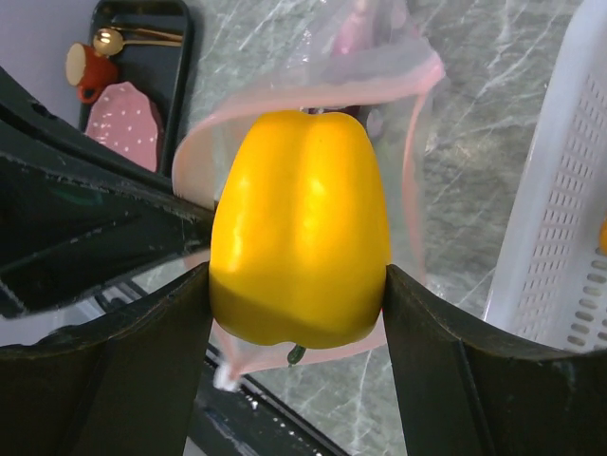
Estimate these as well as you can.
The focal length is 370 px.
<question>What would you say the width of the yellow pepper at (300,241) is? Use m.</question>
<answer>roughly 0.060 metres</answer>
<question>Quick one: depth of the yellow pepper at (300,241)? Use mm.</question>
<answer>roughly 120 millimetres</answer>
